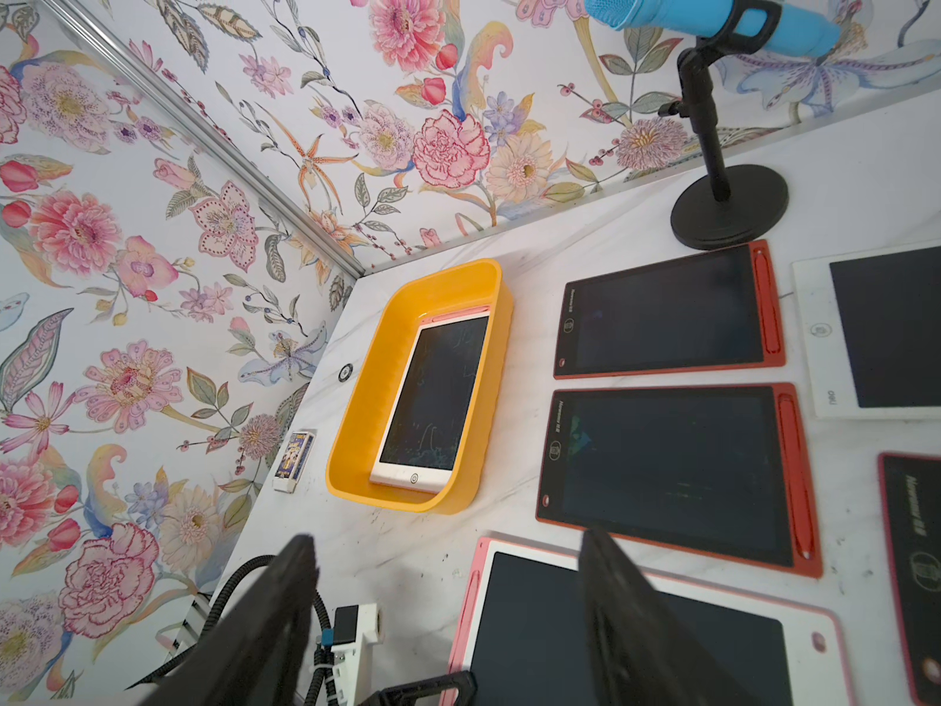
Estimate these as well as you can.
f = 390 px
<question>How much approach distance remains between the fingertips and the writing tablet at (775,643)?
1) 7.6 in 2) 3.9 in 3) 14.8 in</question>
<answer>2</answer>
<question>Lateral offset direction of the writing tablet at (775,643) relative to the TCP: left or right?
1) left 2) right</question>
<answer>2</answer>
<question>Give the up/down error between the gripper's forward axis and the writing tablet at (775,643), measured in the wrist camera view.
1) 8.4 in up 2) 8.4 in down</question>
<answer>2</answer>
